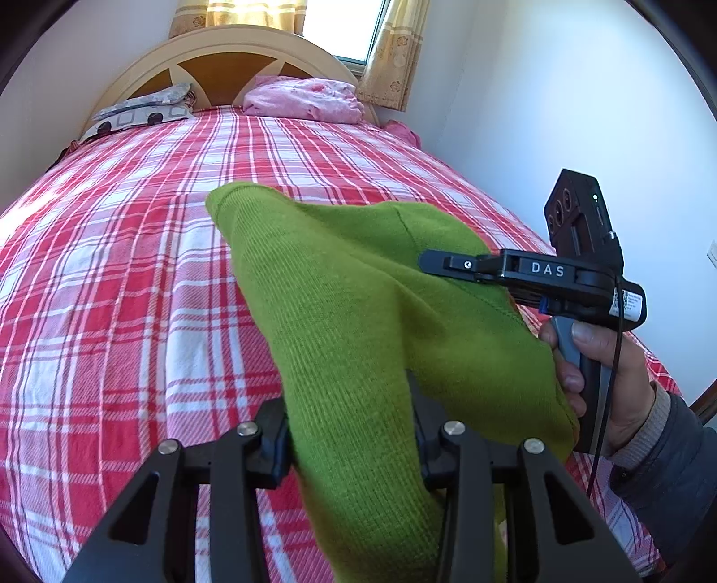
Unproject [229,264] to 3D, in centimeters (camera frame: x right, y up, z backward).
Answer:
(-11.9, 4.0, -25.0)

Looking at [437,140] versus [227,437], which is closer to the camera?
[227,437]

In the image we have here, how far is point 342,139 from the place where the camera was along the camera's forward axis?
0.743 metres

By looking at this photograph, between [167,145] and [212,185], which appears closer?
[212,185]

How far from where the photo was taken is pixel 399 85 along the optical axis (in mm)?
1263

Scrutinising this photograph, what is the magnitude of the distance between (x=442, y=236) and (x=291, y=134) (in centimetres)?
73.2

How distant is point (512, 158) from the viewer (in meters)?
1.276

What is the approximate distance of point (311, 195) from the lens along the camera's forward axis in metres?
0.376

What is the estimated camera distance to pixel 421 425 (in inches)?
3.03

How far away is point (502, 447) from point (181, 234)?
0.339 m

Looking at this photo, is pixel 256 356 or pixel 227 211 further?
pixel 256 356

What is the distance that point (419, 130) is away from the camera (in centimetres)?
167.4

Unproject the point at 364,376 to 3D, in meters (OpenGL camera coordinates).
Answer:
(0.005, -0.023, -0.088)

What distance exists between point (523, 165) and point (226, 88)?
1.755m

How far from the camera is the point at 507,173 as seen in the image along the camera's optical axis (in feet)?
4.402

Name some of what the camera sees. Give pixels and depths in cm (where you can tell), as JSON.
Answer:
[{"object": "wooden headboard", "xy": [224, 58]}, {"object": "pink pillow", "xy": [305, 99], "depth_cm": 95.0}, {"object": "small green knit sweater", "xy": [359, 314], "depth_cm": 10.6}, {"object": "white wall", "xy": [560, 90]}, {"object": "red plaid bed", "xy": [112, 292]}, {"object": "grey patterned pillow", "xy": [139, 110]}]

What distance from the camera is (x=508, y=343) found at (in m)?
0.149

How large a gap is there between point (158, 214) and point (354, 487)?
1.217 feet
